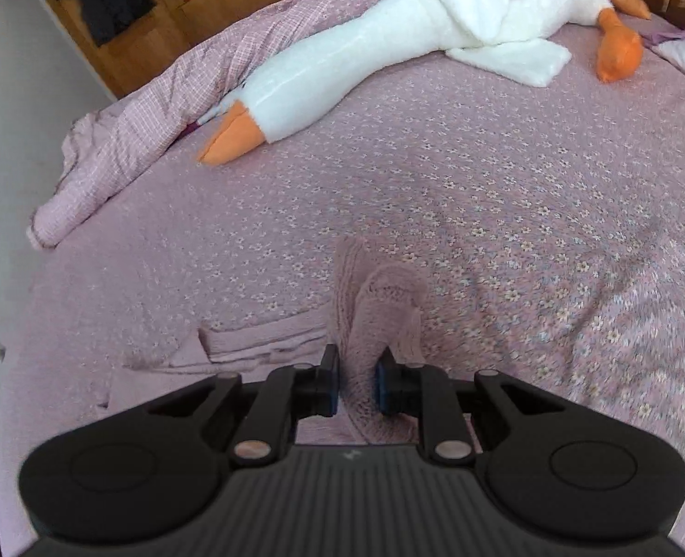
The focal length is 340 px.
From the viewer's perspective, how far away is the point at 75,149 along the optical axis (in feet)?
2.792

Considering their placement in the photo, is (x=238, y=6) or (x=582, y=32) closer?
(x=582, y=32)

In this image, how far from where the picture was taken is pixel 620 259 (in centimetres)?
23.0

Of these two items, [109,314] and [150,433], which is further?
[109,314]

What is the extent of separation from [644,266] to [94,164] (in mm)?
966

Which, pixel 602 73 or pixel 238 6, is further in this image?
pixel 238 6

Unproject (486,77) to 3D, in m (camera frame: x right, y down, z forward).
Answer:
(0.218, -0.305, 0.425)

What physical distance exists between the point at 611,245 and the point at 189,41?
125.70 inches

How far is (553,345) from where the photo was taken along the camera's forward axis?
0.218 metres

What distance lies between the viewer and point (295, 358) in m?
0.297

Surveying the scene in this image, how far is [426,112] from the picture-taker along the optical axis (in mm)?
415

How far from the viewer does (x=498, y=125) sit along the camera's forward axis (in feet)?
1.181

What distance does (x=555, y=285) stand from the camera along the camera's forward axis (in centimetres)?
24.4

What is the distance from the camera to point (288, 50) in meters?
0.434

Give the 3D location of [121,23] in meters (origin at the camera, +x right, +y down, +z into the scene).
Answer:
(-1.799, -2.013, 1.729)

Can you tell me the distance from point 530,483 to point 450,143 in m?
0.393

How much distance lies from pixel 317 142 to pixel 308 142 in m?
0.017

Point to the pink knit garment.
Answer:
(380,307)
